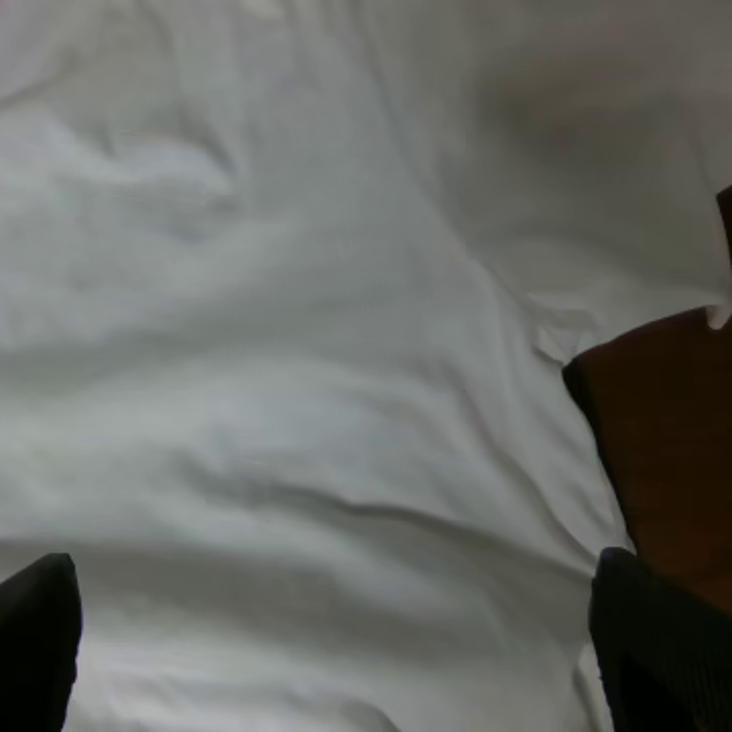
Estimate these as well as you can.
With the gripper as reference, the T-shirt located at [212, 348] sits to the left.
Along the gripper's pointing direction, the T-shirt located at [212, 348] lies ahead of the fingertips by 7 in.
